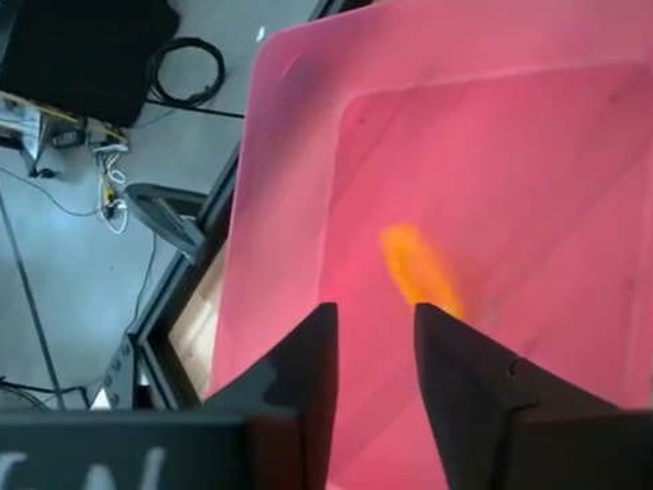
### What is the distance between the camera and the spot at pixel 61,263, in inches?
The range from the camera to the spot at pixel 61,263 is 104.7 inches.

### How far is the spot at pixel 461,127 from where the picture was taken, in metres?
Seen from the camera, the spot at pixel 461,127 lies at a depth of 0.234 metres.

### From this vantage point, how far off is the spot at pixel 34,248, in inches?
In camera coordinates, the spot at pixel 34,248 has a depth of 114.9 inches.

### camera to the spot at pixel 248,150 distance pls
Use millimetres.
The camera is separated from the spot at pixel 248,150 by 249 millimetres.

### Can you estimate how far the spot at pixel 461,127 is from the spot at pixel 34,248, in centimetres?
Straight-line distance, the spot at pixel 34,248 to the spot at pixel 461,127: 334.1 centimetres.

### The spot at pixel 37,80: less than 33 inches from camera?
Nope.

